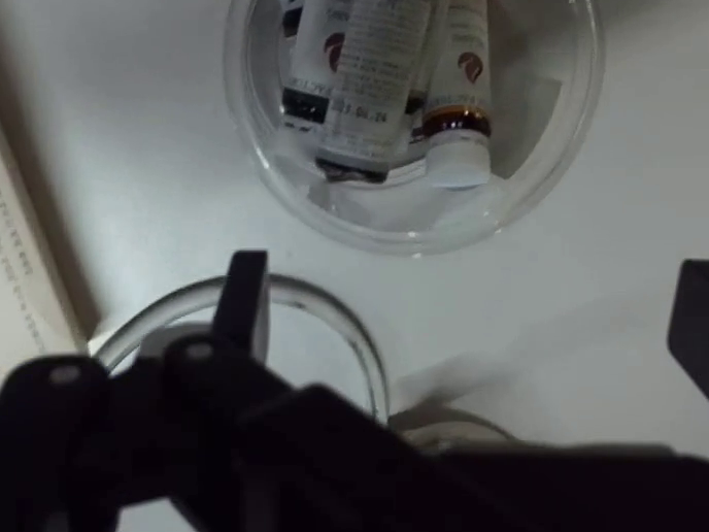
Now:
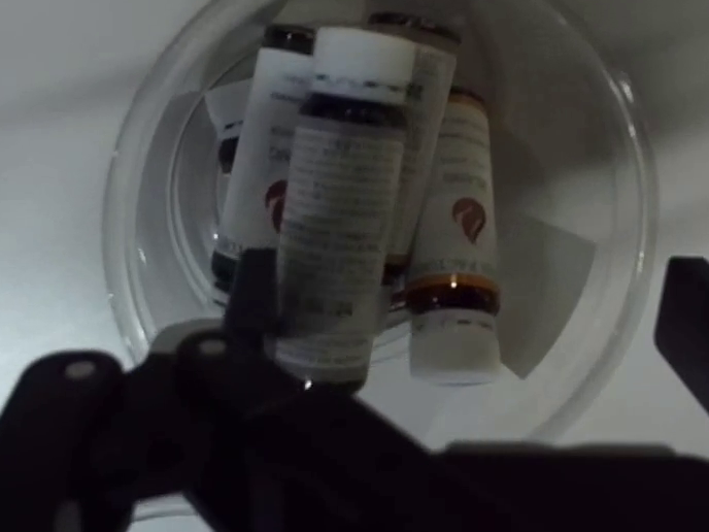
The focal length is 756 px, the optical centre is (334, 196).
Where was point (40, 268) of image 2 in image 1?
[147, 111]
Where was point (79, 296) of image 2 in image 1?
[176, 133]
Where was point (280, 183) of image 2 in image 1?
[336, 34]
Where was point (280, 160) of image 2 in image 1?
[336, 18]
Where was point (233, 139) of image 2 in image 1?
[296, 9]
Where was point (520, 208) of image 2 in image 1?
[509, 70]
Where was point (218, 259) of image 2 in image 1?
[289, 93]
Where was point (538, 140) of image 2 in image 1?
[523, 17]
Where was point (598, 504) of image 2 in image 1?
on the gripper
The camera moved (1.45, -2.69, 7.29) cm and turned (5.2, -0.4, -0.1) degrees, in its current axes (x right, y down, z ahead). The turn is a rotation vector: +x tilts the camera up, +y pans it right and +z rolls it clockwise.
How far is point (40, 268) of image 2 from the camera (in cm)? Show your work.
Match in image 1: (147, 111)
Lens distortion: small
With the camera's turn undone = (147, 111) rotated by (-5.2, 0.4, 0.1) degrees = (154, 180)
Disparity in x = 154 - 40 = 114 px
Pixels from centre = 154 - 334 = -180 px
Depth = (focal length * move right - pixels from centre * move ahead) / disparity = (756 * 1.45 - (-180) * 7.29) / 114 = (1096.2 - (-1312.2)) / 114 = 2408.4 / 114 = 21.1 cm
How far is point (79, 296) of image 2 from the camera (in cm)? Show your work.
Match in image 1: (176, 133)
Lens distortion: small
With the camera's turn undone = (176, 133) rotated by (-5.2, 0.4, 0.1) degrees = (182, 202)
Disparity in x = 182 - 79 = 103 px
Pixels from centre = 182 - 334 = -152 px
Depth = (focal length * move right - pixels from centre * move ahead) / disparity = (756 * 1.45 - (-152) * 7.29) / 103 = (1096.2 - (-1108.08)) / 103 = 2204.28 / 103 = 21.4 cm
